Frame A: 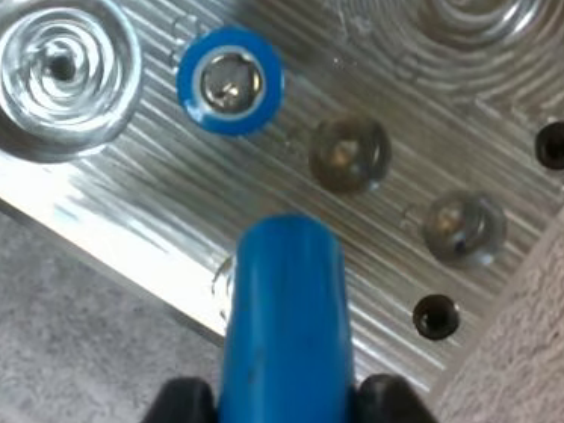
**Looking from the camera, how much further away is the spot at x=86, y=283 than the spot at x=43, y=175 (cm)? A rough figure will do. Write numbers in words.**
Six centimetres

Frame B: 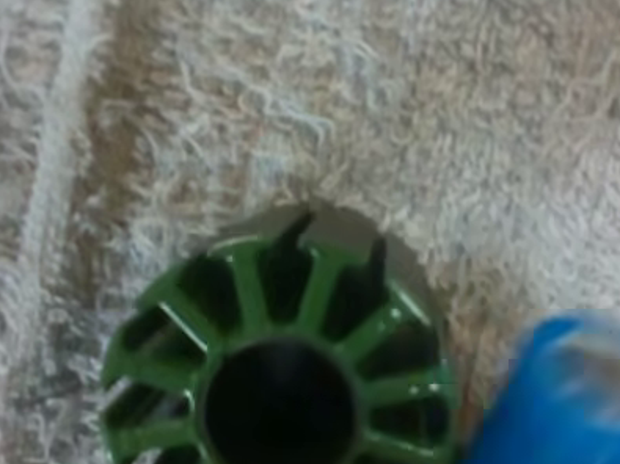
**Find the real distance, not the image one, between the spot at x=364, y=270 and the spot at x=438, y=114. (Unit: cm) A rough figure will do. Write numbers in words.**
Four centimetres

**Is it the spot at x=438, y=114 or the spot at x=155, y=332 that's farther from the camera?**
The spot at x=438, y=114

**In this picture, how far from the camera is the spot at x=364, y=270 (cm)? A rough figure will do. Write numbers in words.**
Eleven centimetres

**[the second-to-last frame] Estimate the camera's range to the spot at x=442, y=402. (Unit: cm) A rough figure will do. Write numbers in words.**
Twenty-seven centimetres

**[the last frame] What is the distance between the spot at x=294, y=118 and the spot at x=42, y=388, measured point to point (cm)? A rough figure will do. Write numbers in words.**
Six centimetres

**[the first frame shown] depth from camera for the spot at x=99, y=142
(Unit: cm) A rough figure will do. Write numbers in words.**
Twenty centimetres

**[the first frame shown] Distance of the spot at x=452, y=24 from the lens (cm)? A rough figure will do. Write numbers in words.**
Twenty centimetres

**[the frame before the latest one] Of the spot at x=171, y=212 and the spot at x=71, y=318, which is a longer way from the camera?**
The spot at x=71, y=318

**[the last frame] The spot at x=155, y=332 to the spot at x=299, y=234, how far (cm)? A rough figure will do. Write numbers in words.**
Two centimetres

